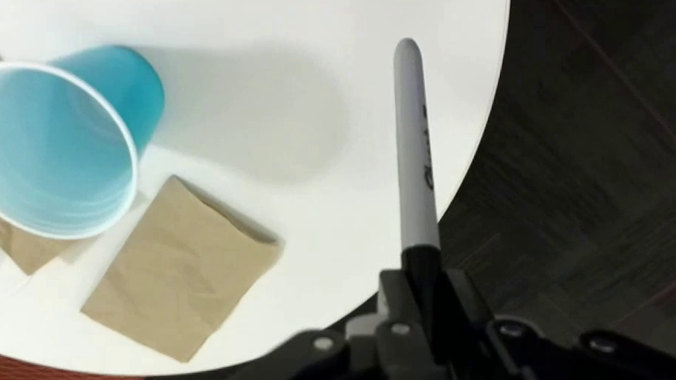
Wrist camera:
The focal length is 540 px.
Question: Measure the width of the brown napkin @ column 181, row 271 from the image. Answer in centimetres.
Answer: 10.7 cm

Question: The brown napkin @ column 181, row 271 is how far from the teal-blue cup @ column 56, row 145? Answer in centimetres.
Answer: 15.0 cm

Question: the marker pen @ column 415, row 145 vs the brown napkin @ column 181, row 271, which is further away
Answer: the brown napkin

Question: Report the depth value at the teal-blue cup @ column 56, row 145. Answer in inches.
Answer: 13.5 in

